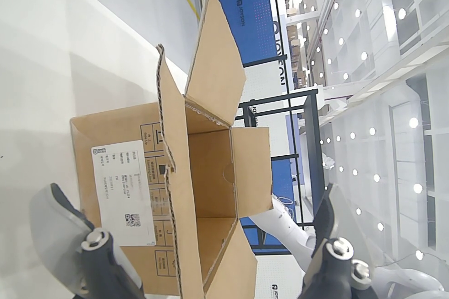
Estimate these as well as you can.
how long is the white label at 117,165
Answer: From one end to the other, the white label at 117,165 is roughly 0.127 m.
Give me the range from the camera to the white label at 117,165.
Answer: Measured from the camera, the white label at 117,165 is 0.264 m away.
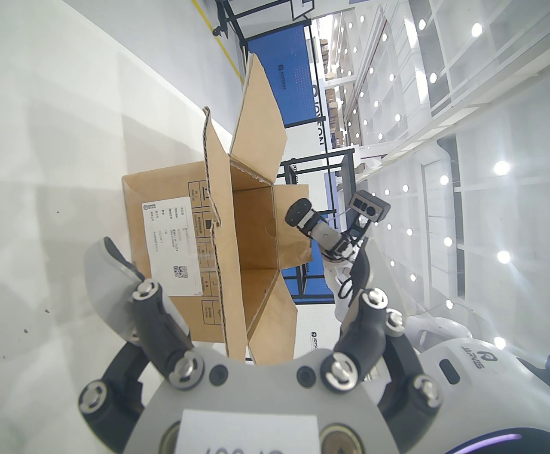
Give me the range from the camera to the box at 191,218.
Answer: Measured from the camera, the box at 191,218 is 0.255 m away.
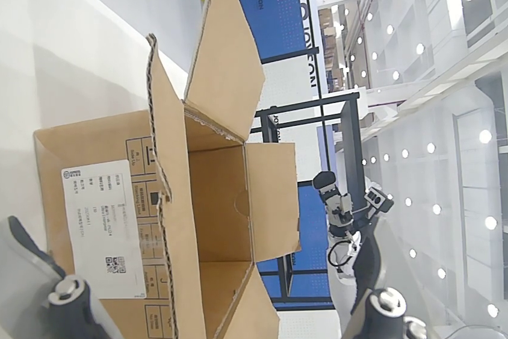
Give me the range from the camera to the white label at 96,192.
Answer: Measured from the camera, the white label at 96,192 is 0.264 m away.
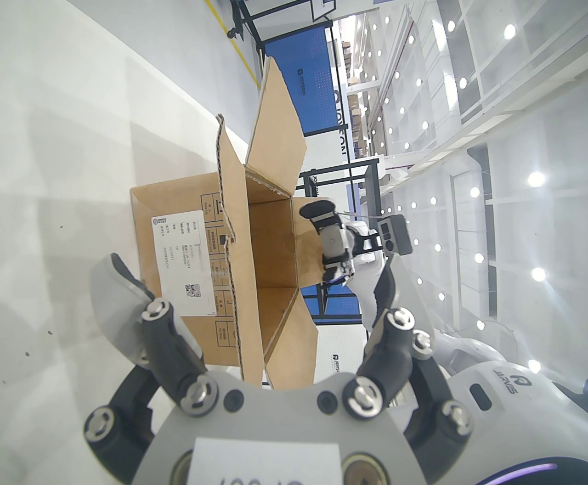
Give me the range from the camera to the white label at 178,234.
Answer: Measured from the camera, the white label at 178,234 is 0.263 m away.
